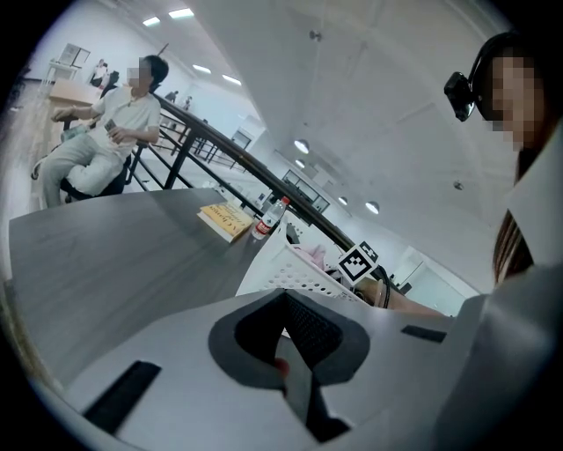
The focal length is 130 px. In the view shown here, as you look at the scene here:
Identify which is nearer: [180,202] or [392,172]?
[180,202]

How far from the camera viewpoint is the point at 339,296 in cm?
22.1

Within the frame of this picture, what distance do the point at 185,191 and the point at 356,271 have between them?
0.653 meters

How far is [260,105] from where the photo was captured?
277.2 centimetres

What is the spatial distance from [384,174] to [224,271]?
4.947 m

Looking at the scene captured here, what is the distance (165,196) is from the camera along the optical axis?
0.369 m

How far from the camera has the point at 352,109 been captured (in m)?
2.440

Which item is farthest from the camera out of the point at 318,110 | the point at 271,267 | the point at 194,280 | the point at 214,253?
the point at 318,110

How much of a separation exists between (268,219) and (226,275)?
0.997 feet

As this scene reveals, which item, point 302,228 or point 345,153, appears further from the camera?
point 345,153

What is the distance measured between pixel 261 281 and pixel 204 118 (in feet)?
21.441

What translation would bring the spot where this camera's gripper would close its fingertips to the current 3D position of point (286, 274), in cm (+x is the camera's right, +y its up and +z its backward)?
(-0.4, -3.0, -10.4)

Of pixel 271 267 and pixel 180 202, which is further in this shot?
pixel 180 202

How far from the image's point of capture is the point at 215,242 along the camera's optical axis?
0.398 meters

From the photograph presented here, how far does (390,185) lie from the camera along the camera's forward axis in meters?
3.624

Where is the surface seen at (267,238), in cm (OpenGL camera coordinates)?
(-8.2, -7.2, -67.8)

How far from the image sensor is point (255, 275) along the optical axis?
0.788ft

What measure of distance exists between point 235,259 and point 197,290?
0.165m

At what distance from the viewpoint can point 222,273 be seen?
325 millimetres

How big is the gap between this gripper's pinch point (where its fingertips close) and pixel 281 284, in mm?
125

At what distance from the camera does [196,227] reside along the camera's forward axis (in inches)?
15.09

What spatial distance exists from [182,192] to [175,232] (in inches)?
9.58

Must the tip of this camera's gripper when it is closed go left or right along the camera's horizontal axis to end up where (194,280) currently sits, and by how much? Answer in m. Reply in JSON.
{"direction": "left", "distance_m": 0.208}

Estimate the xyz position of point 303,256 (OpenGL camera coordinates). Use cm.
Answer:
(3.0, -5.0, -19.9)

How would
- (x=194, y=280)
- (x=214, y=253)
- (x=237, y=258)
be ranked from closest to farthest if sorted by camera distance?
1. (x=194, y=280)
2. (x=214, y=253)
3. (x=237, y=258)

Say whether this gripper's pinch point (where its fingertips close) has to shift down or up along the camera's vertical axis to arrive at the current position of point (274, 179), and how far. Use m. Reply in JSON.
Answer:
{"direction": "up", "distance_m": 0.315}

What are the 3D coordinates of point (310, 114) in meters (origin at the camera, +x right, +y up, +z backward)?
(0.808, 3.364, -3.376)
